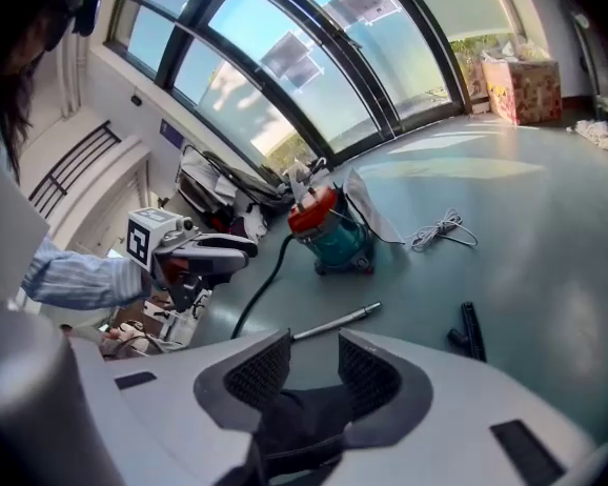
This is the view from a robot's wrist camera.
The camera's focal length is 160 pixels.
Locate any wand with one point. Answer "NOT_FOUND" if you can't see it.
(340,322)

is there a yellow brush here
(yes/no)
no

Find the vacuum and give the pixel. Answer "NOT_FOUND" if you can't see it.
(328,227)

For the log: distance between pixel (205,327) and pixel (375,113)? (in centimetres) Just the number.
320

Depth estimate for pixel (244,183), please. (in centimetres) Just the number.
174

